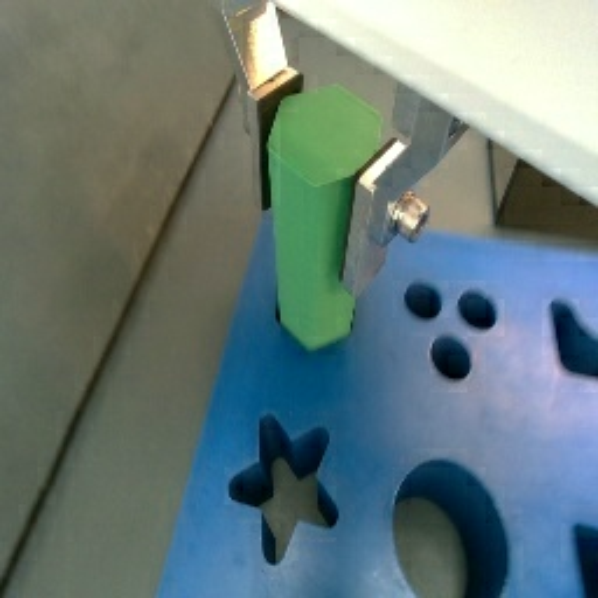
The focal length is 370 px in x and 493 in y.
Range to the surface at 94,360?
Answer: Close to 0.232 m.
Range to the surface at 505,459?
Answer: Close to 0.149 m.
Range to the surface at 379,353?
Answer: Close to 0.174 m.
